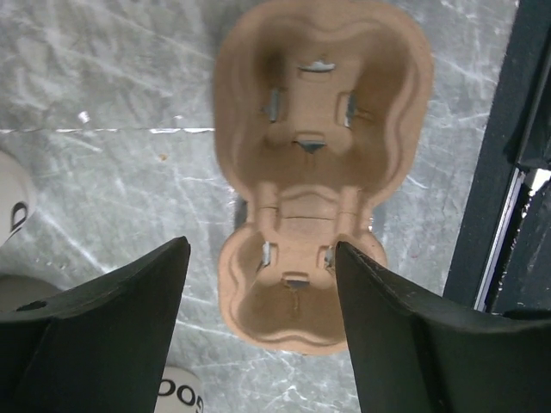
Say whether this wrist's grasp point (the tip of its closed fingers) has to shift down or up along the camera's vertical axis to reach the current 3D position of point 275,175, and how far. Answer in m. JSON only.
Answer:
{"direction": "up", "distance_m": 0.037}

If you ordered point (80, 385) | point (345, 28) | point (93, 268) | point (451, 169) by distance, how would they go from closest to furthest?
1. point (80, 385)
2. point (345, 28)
3. point (451, 169)
4. point (93, 268)

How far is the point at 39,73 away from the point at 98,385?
205mm

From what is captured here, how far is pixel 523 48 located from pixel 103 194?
0.919 feet

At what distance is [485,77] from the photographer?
0.646 ft

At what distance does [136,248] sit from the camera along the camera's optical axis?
0.255m

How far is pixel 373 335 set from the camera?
94mm

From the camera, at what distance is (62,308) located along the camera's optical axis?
0.073 m

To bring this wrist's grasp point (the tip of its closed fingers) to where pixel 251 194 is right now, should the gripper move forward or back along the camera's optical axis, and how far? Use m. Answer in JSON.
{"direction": "forward", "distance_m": 0.039}

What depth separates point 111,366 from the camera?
81mm

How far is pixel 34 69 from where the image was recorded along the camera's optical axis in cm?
20.2

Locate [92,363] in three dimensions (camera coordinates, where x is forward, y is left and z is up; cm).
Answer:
(7.2, 4.0, -3.4)

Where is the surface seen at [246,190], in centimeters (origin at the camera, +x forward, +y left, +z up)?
(18.6, 1.5, 1.0)

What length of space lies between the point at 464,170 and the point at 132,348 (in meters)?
0.220

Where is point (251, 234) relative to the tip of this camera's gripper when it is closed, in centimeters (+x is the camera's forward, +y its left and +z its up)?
(5.2, 0.8, 0.2)

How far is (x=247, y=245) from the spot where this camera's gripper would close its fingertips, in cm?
6.2

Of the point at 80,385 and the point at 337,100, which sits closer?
the point at 80,385

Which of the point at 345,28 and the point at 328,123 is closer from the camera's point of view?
the point at 345,28

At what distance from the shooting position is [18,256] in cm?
26.2

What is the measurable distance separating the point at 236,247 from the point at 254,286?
0.049 metres

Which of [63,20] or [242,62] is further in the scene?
[63,20]

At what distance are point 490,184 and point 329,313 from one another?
14.2 cm

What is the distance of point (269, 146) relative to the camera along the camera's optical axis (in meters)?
0.206

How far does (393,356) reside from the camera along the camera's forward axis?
3.08 inches

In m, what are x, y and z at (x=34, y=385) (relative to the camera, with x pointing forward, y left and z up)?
(0.059, 0.042, -0.031)

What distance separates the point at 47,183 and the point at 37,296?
0.094 metres

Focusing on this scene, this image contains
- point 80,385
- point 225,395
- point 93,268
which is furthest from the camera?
point 225,395
